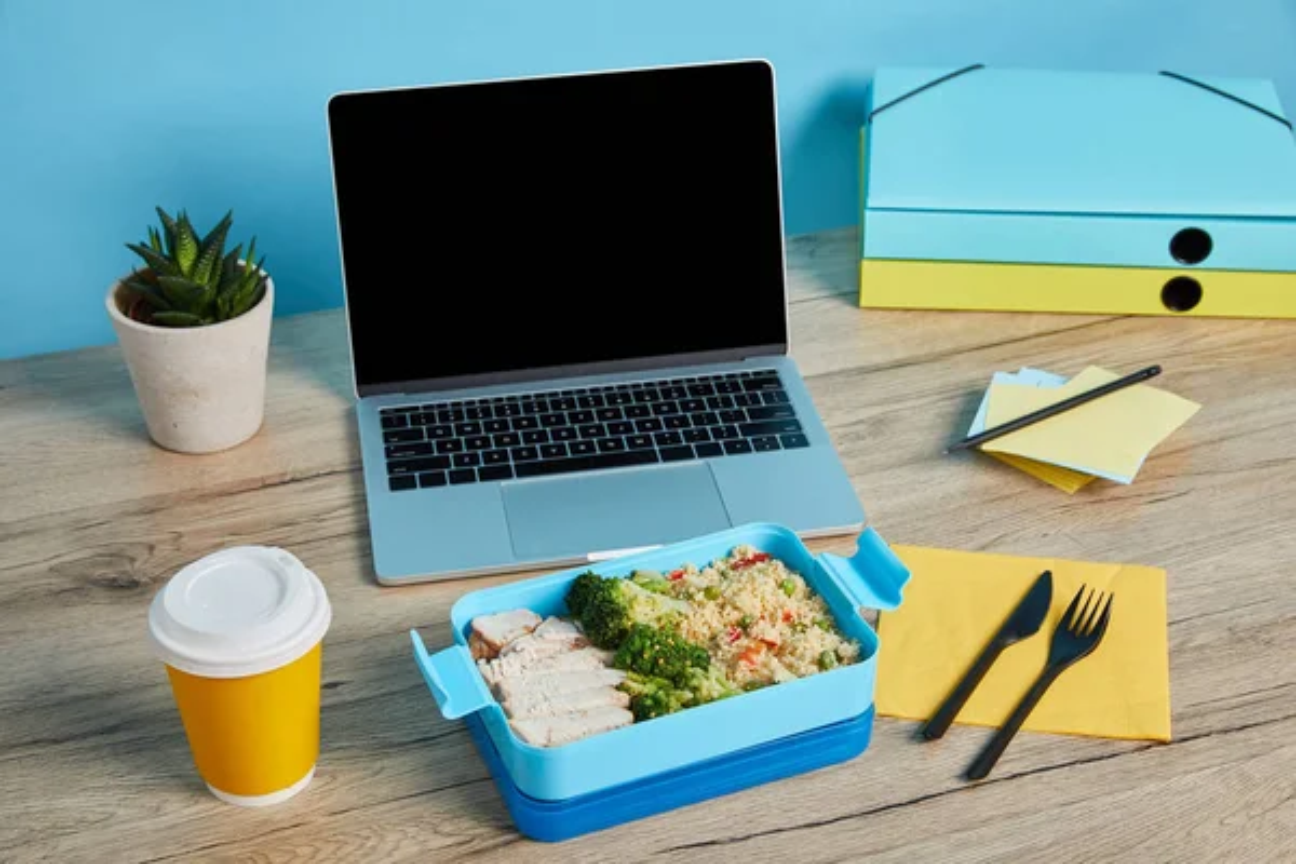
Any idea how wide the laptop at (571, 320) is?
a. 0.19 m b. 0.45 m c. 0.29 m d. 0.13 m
c
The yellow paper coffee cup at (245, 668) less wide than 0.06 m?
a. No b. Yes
a
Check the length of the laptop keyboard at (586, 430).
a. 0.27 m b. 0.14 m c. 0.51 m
a
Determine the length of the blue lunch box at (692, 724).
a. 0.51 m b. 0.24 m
b
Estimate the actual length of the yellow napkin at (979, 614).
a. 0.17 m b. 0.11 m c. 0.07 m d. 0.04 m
a
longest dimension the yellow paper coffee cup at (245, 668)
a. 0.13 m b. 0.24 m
a
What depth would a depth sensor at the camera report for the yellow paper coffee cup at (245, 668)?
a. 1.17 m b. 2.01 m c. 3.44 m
a
